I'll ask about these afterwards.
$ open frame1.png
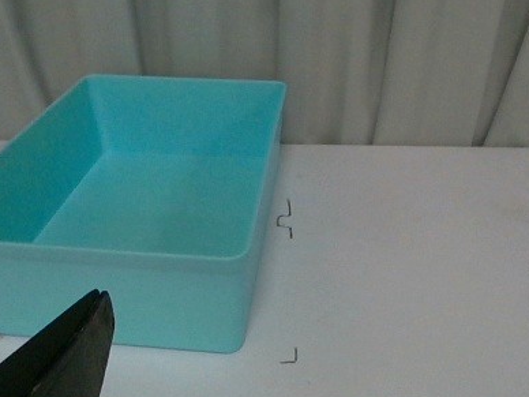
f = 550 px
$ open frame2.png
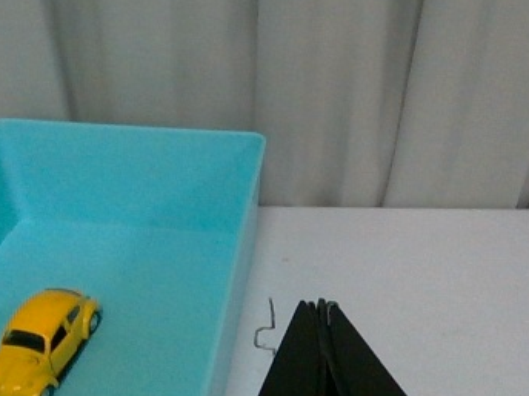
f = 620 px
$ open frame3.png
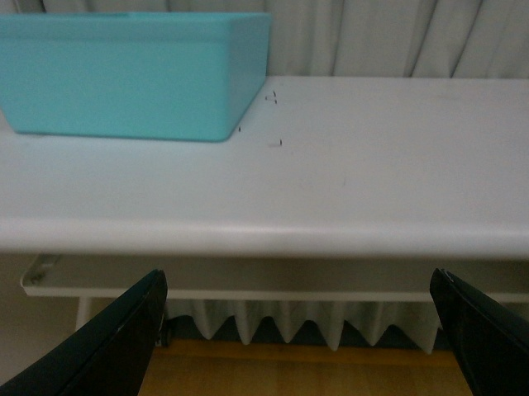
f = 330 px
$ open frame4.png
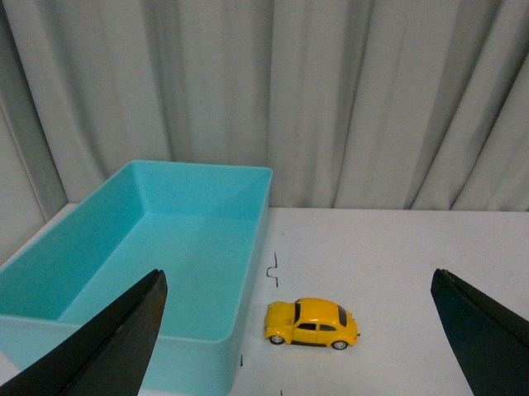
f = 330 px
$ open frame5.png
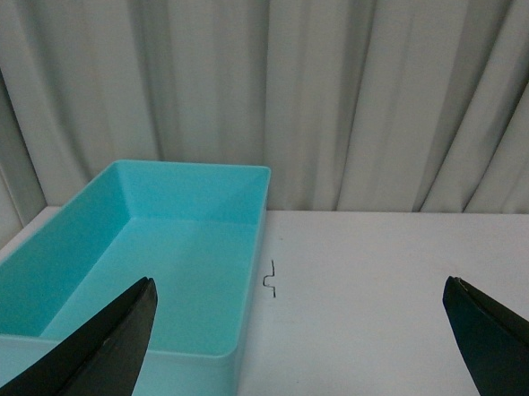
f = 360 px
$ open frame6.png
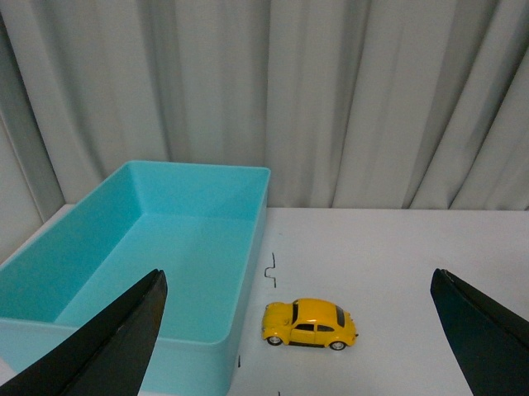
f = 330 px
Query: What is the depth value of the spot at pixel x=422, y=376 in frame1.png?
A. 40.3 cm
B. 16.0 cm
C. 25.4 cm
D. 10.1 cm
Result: A
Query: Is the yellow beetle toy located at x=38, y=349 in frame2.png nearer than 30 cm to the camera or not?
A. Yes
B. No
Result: B
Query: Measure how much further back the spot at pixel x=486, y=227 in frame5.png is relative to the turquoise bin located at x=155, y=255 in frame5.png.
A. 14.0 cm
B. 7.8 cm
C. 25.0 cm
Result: B
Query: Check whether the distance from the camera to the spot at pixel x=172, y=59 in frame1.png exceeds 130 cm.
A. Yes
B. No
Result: B
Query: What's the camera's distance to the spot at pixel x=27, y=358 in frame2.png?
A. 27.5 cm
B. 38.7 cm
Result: B
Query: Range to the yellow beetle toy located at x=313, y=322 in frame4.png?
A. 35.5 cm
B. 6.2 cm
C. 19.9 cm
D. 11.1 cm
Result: A
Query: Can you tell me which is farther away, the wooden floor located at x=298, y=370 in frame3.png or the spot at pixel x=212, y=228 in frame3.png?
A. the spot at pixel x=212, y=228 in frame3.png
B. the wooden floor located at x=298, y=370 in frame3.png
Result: B
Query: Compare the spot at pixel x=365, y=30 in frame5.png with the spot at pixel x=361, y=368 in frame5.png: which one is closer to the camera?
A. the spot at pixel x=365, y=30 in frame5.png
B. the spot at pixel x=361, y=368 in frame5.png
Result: B
